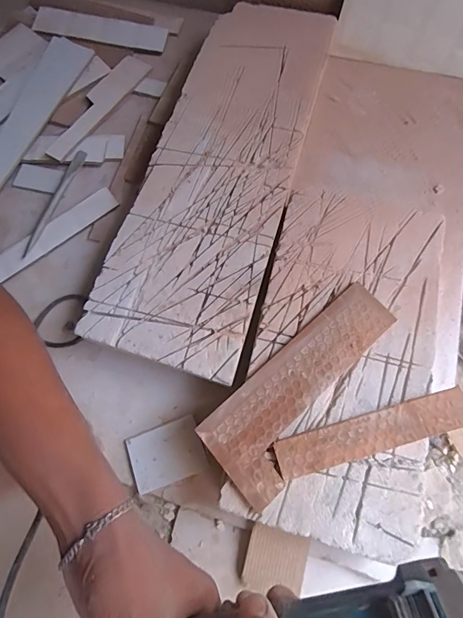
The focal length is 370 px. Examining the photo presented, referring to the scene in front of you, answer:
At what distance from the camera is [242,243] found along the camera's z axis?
0.46 m

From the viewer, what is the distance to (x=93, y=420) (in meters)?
0.49

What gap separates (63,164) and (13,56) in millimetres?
247

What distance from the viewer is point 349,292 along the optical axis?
1.443 ft

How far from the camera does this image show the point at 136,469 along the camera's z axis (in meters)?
0.47

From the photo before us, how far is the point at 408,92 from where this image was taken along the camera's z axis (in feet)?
1.98

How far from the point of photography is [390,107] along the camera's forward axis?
0.59 metres

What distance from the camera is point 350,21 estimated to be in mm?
561

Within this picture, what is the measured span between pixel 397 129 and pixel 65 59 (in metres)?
0.58

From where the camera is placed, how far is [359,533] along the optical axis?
39.6 cm

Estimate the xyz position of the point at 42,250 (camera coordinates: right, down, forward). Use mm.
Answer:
(-278, -87, 523)

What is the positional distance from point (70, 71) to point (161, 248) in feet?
1.30

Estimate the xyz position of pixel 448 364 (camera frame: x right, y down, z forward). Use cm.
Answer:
(28.0, 6.7, 50.3)

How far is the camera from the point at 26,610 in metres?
0.45

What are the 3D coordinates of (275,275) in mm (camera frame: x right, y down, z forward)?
(53, -43, 453)

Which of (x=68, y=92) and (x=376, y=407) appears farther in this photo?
(x=68, y=92)

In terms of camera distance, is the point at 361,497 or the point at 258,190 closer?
the point at 361,497

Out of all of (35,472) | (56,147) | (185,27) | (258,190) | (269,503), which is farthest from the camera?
(185,27)

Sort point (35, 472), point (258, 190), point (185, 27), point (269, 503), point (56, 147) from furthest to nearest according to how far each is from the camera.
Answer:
point (185, 27) > point (56, 147) > point (258, 190) > point (269, 503) > point (35, 472)

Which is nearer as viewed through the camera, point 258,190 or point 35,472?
point 35,472

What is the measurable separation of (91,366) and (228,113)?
0.41 meters

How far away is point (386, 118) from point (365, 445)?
0.50 metres

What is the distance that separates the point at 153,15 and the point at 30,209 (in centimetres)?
42.8
